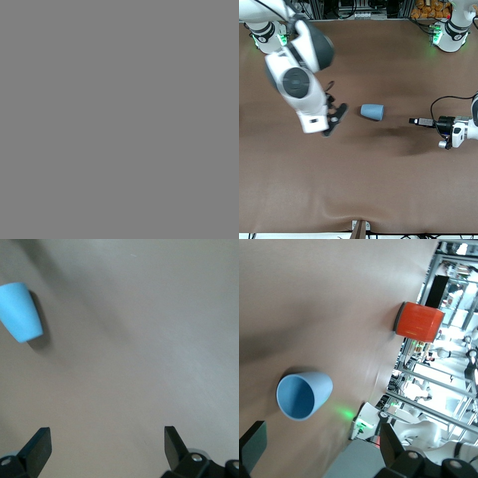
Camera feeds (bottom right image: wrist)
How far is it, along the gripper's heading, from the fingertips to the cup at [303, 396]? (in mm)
Roughly 228 mm ahead of the tips.
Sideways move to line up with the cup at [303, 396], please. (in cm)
Looks like 5.6 cm left.
